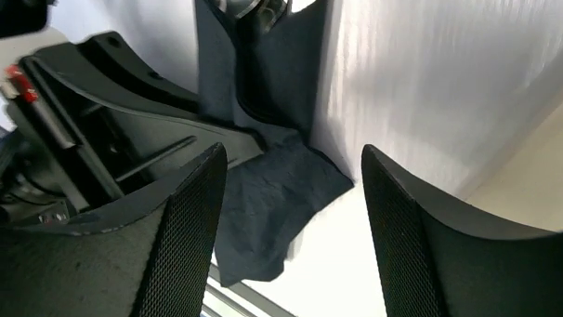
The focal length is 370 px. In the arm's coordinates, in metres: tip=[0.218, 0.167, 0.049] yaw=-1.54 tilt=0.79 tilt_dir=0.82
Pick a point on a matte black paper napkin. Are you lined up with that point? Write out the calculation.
Matte black paper napkin: at (258, 85)
Spot straight below the gripper: (338, 122)
Error right in the image ≈ -0.042 m
Error up in the image ≈ 0.014 m
Image right, in the arm's axes = (cos(yaw), sin(yaw)) = (cos(-1.54), sin(-1.54)) = (0.031, -1.000)
Image up, in the arm's axes = (-sin(yaw), cos(yaw)) = (1.000, 0.031)
Move = error right · image right + error up · image up = -0.042 · (0.031, -1.000) + 0.014 · (1.000, 0.031) = (0.013, 0.042) m
Target = tip + move = (0.218, 0.167) + (0.013, 0.042) = (0.231, 0.209) m
Distance to move = √(0.013² + 0.042²) = 0.044 m
Lined up (within 0.02 m)? 0.044 ≥ 0.02, so no
